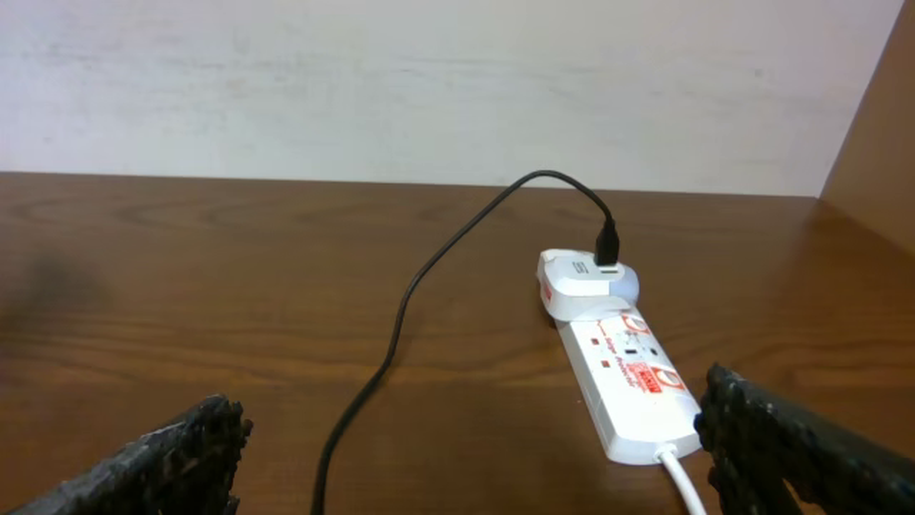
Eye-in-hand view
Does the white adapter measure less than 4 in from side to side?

Yes.

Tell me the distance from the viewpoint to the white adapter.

10.9 in.

